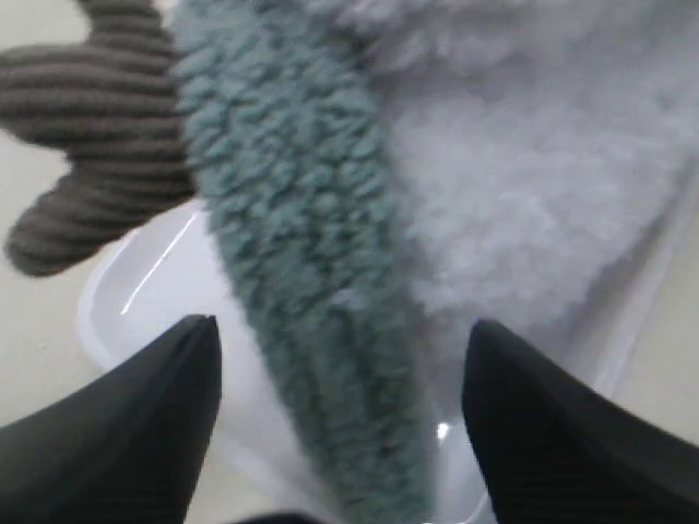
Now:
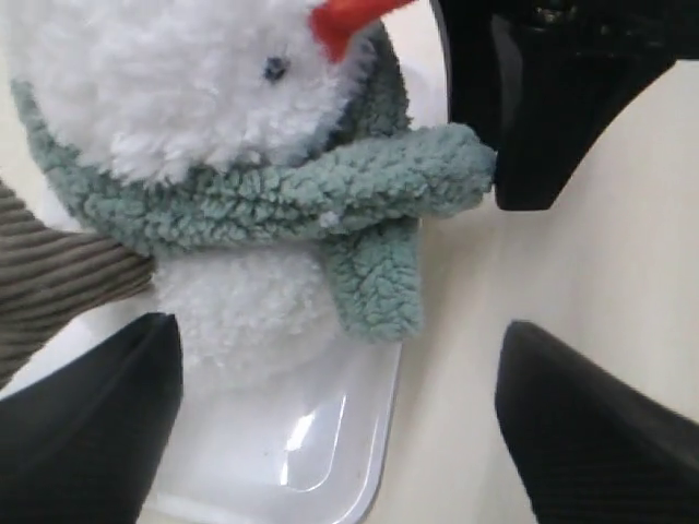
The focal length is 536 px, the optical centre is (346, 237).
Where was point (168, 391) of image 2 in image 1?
on the gripper
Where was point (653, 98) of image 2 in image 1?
out of view
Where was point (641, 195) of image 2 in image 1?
out of view
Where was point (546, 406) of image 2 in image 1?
on the gripper
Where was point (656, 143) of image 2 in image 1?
out of view
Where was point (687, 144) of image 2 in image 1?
out of view
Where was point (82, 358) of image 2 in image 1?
on the gripper
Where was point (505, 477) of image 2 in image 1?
out of view
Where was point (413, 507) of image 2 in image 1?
out of view
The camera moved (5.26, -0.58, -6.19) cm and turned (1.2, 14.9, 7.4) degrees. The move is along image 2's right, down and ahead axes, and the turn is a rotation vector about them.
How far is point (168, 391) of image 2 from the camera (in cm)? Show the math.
Same point in image 1: it moves with the camera, so can't triangulate
Depth ≈ 11.5 cm
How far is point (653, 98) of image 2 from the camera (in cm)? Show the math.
Same point in image 1: out of view, so can't triangulate
Depth ≈ 30.3 cm
